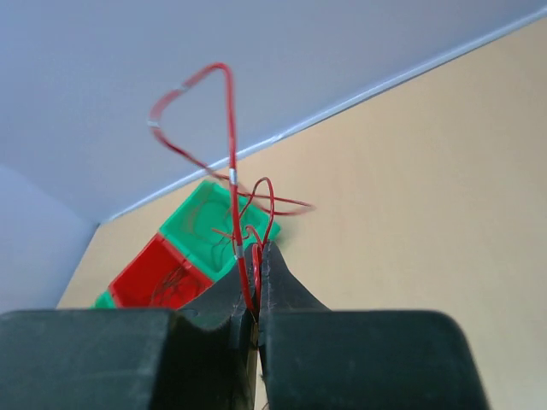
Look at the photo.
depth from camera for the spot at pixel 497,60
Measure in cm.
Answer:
approximately 50.3 centimeters
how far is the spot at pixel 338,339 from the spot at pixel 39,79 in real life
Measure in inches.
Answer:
approximately 32.5 inches
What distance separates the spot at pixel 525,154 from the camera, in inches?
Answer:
approximately 15.1 inches
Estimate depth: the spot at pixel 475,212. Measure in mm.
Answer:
approximately 372 millimeters
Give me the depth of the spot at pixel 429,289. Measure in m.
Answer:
approximately 0.347 meters
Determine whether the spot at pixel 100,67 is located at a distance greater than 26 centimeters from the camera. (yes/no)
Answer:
yes
